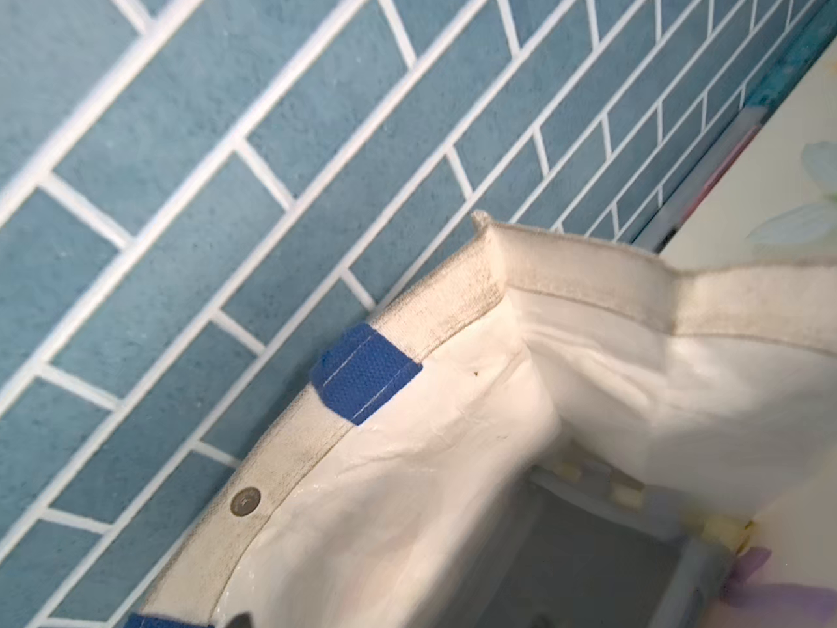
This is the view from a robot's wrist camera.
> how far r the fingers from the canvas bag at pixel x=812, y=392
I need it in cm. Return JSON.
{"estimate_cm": 14.4}
